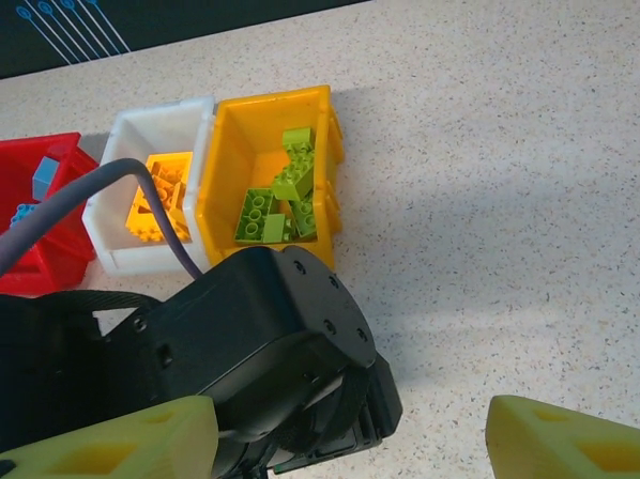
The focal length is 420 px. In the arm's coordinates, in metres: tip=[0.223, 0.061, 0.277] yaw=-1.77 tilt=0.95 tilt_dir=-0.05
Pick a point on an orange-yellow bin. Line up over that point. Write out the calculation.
Orange-yellow bin: at (248, 155)
Where the gripper would land: (420, 457)
Gap right in the picture ≈ -0.164 m
Gap up in the picture ≈ 0.311 m
Picture right, in the arm's axes = (cos(yaw), sin(yaw)) = (cos(-1.77), sin(-1.77)) = (-0.198, -0.980)
Picture up, in the arm's axes = (-sin(yaw), cos(yaw)) = (0.980, -0.198)
Move = gap right × picture right + gap up × picture up = -0.164 × (-0.198, -0.980) + 0.311 × (0.980, -0.198) = (0.337, 0.099) m
Goal = tip + move = (0.223, 0.061) + (0.337, 0.099) = (0.560, 0.160) m
Length of the move = √(0.337² + 0.099²) = 0.351 m
Lined up before moving (within 0.02 m)? 0.351 ≥ 0.02, so no
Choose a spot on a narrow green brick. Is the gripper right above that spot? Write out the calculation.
Narrow green brick: at (276, 227)
Where the gripper would land: (420, 457)
Gap right in the picture ≈ -0.119 m
Gap up in the picture ≈ 0.204 m
Picture right, in the arm's axes = (cos(yaw), sin(yaw)) = (cos(-1.77), sin(-1.77)) = (-0.198, -0.980)
Picture up, in the arm's axes = (-sin(yaw), cos(yaw)) = (0.980, -0.198)
Move = gap right × picture right + gap up × picture up = -0.119 × (-0.198, -0.980) + 0.204 × (0.980, -0.198) = (0.223, 0.076) m
Goal = tip + move = (0.223, 0.061) + (0.223, 0.076) = (0.446, 0.137) m
Length of the move = √(0.223² + 0.076²) = 0.236 m
Lined up (within 0.02 m)? 0.236 ≥ 0.02, so no
